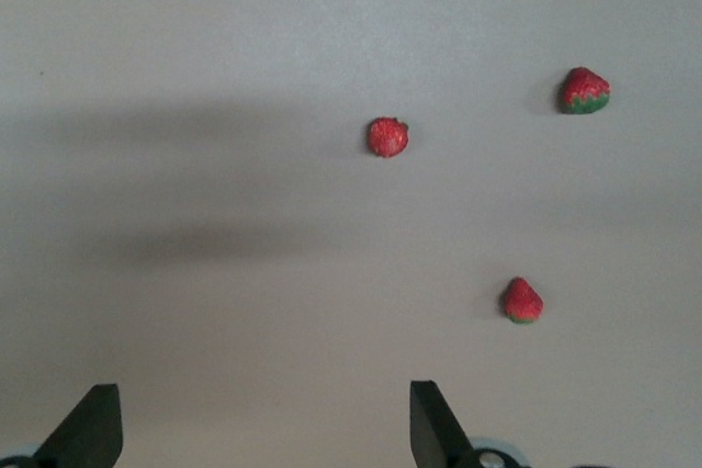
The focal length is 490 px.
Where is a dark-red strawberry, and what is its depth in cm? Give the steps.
Pixel: (522, 303)
Endpoints: (523, 279), (523, 322)
Size in pixels = 322 - 279 = 43 px
Real size ≈ 3.7 cm
Distance = focal length × real size / size in pixels = 490 × 3.7 / 43 = 42.2 cm
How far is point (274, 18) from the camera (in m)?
0.376
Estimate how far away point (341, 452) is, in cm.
47.8
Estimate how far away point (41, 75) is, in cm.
38.0
